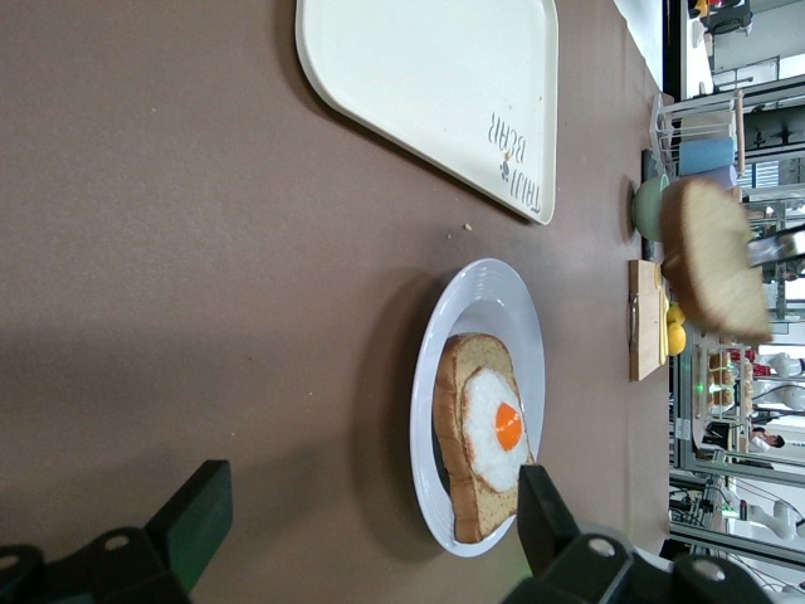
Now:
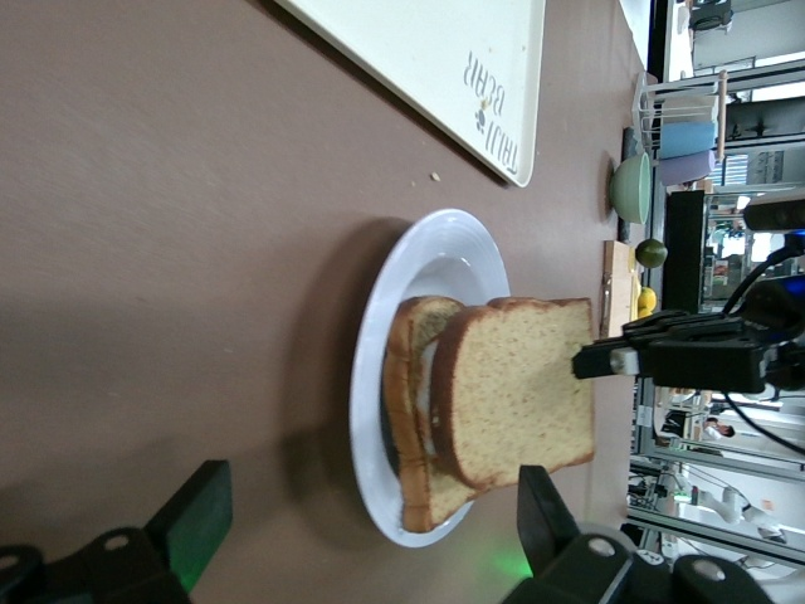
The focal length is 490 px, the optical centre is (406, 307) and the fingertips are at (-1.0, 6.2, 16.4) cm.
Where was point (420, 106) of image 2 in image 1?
[450, 169]
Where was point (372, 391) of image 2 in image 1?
[426, 419]
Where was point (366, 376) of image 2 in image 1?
[421, 407]
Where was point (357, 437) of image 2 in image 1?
[415, 459]
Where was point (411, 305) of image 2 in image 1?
[454, 343]
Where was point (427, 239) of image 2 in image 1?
[465, 288]
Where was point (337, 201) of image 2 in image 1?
[388, 261]
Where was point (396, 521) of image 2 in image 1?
[449, 533]
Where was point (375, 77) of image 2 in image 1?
[414, 153]
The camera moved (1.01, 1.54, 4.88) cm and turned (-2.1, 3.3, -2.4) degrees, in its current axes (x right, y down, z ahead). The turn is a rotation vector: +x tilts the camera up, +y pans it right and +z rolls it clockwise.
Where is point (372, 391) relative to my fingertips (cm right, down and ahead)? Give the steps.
Match in image 1: (426, 419)
Lens distortion: small, but the shift is too small to rely on once the turn is undone
Depth by eye ≈ 25.6 cm
Right of the camera = (x - centre x) · depth / focal length = (372 - 406) · 25.6 / 490 = -1.8 cm
Down from the camera = (y - centre y) · depth / focal length = (391 - 307) · 25.6 / 490 = 4.4 cm
Offset = (right, down, depth) - fingertips = (-1.8, 4.4, 25.6) - (-1.0, 6.2, 16.4) = (-0.8, -1.8, 9.2) cm
Would closing now pinch that exact spot? no
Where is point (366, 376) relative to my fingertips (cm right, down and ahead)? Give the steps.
Match in image 1: (421, 407)
Lens distortion: small
Corrected for the turn = (421, 407) rotated by (2.1, -3.3, 2.4) degrees = (389, 388)
Disparity in x = 389 - 366 = 23 px
Pixels from centre = 389 - 406 = -17 px
Depth = (focal length · move right - pixels from centre · move ahead) / disparity = (490 · 1.01 - (-17) · 4.88) / 23 = (494.9 - (-82.96)) / 23 = 577.86 / 23 = 25.1 cm
Right of the camera = (x - centre x) · depth / focal length = (366 - 406) · 25.1 / 490 = -2.0 cm
Down from the camera = (y - centre y) · depth / focal length = (376 - 307) · 25.1 / 490 = 3.5 cm
Offset = (right, down, depth) - fingertips = (-2.0, 3.5, 25.1) - (-1.0, 6.2, 16.4) = (-1.0, -2.7, 8.7) cm
Would closing now pinch that exact spot? no
